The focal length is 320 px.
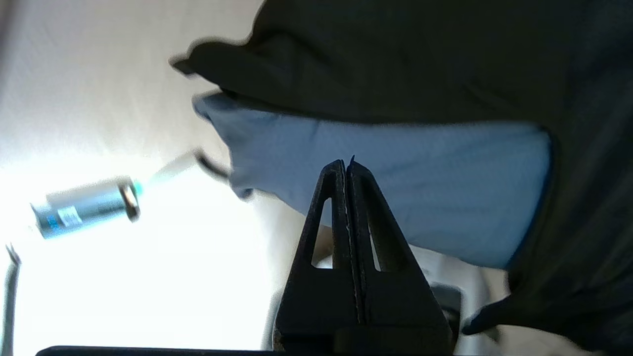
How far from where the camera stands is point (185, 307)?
98.0 centimetres

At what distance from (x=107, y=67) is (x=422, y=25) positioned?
0.93 meters

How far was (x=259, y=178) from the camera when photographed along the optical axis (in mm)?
403

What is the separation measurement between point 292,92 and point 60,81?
91.8 centimetres

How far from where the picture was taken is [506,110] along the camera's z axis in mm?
336

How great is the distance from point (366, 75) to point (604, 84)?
259mm

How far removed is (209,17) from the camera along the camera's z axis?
922 millimetres

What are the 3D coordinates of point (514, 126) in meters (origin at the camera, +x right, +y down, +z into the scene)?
(0.214, -0.059, 0.345)

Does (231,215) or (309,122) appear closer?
(309,122)

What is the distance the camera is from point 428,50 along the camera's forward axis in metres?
0.32

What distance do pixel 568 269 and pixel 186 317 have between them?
3.190 ft

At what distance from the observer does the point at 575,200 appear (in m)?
0.36

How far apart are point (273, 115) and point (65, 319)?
41.58 inches

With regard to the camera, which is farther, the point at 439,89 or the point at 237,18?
the point at 237,18

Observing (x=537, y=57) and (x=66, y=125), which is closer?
(x=537, y=57)

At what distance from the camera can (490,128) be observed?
1.127ft

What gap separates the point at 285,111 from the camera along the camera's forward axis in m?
0.34

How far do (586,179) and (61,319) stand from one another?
130.3cm

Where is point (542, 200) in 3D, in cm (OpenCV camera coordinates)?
(25.9, 2.1, 36.4)

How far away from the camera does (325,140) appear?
34.3 centimetres

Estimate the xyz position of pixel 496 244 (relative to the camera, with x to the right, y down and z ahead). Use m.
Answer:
(0.228, 0.079, 0.404)
